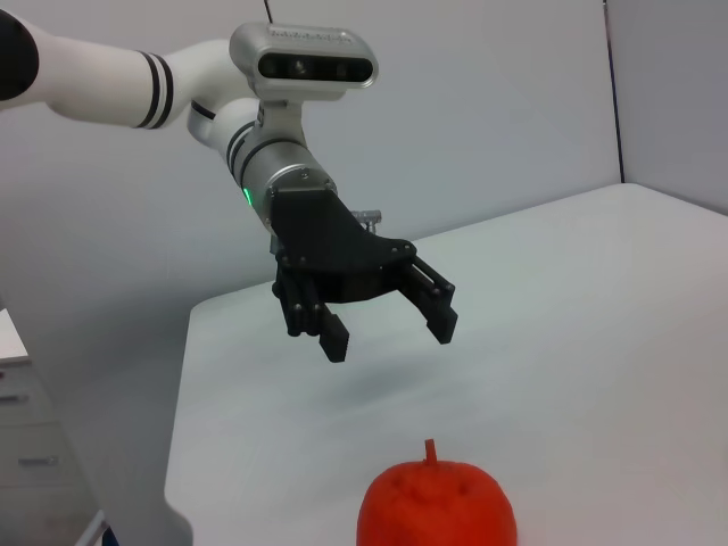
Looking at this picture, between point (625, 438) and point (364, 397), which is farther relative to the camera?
point (364, 397)

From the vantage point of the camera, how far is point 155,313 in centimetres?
86.4

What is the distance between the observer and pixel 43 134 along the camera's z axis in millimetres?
769

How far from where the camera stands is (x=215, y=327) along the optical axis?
30.56 inches

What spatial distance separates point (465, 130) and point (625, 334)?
1.288 feet

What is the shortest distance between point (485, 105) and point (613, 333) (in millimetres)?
397

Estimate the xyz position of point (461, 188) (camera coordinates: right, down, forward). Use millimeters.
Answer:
(117, -112, 896)

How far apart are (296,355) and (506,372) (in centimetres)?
21.2

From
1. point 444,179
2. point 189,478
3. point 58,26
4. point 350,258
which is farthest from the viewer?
point 444,179

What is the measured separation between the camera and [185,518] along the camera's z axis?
0.474 metres

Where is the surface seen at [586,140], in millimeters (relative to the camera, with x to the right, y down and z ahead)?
(282, -176, 909)

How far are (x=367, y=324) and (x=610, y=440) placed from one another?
297mm

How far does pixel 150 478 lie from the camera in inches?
37.19

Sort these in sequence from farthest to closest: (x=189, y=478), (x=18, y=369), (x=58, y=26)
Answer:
(x=18, y=369)
(x=58, y=26)
(x=189, y=478)

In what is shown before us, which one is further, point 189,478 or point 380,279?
point 189,478

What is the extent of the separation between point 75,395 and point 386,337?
1.504 ft

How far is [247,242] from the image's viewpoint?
33.85 inches

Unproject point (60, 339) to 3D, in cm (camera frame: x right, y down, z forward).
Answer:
(-38.1, 8.0, 85.2)

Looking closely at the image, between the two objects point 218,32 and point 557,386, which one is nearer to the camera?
point 557,386

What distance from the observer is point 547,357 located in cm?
56.0

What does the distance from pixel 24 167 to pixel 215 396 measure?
369 millimetres

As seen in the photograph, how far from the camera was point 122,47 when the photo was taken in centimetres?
75.4

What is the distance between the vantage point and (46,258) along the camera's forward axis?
0.816 m
